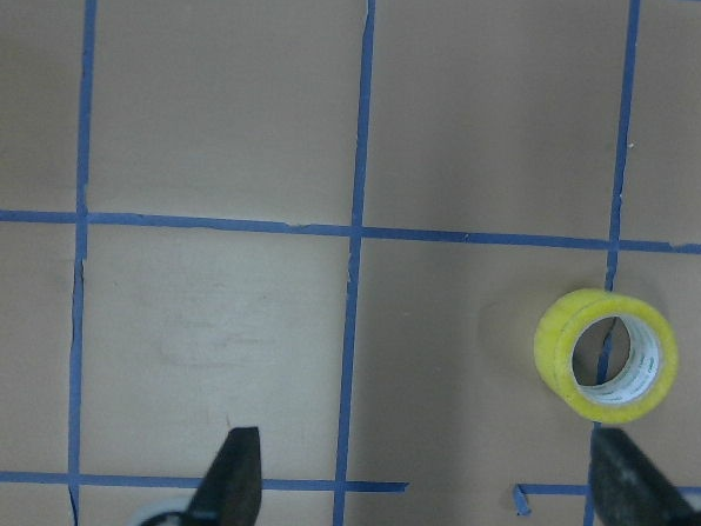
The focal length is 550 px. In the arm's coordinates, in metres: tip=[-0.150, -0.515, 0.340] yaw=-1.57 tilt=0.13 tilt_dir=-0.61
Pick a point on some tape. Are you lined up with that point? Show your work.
Tape: pixel (641, 385)
Going straight down, the gripper lands at: (368, 307)
Offset right in the image ≈ 0.238 m
Offset up in the image ≈ -0.071 m
Image right, in the arm's axes = (cos(yaw), sin(yaw)) = (cos(-1.57), sin(-1.57)) = (0.001, -1.000)
Image up, in the arm's axes = (-sin(yaw), cos(yaw)) = (1.000, 0.001)
Move = offset right * image right + offset up * image up = 0.238 * (0.001, -1.000) + (-0.071) * (1.000, 0.001) = (-0.071, -0.238) m
Goal = tip + move = (-0.150, -0.515) + (-0.071, -0.238) = (-0.221, -0.753) m
Distance to move = sqrt((-0.071)^2 + (-0.238)^2) = 0.248 m
Lined up (within 0.02 m)? 0.248 >= 0.02, so no
